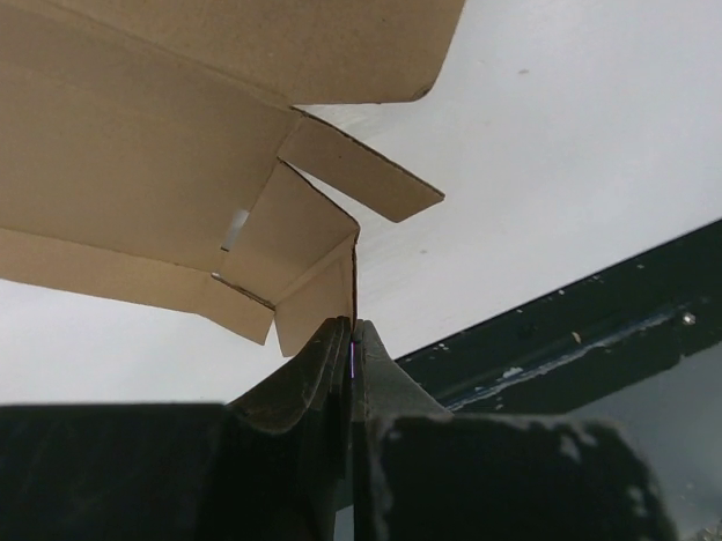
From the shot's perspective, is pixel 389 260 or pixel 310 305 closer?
pixel 310 305

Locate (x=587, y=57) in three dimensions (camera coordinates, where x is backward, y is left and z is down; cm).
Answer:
(-21.7, -11.0, -10.3)

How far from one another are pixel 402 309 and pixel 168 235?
140 mm

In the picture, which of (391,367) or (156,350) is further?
(156,350)

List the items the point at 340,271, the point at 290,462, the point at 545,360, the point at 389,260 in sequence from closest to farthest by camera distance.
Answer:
the point at 290,462 < the point at 340,271 < the point at 389,260 < the point at 545,360

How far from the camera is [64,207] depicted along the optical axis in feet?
0.682

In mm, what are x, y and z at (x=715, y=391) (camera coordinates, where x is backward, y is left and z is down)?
(-400, -322, 110)

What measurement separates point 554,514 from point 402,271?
0.237m

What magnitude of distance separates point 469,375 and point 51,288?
26.2 cm

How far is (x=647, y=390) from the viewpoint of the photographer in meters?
0.378

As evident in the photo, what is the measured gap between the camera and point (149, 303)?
239mm

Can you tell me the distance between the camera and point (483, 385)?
33.2 cm

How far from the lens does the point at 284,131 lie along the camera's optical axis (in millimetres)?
177

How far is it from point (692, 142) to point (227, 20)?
257 mm

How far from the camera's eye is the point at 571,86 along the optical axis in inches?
8.79

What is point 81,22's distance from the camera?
155 mm

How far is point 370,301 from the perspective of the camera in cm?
27.3

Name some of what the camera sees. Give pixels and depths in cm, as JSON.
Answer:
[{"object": "paper box", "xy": [131, 133], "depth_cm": 18.7}, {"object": "black rail", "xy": [572, 330], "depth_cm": 31.9}]
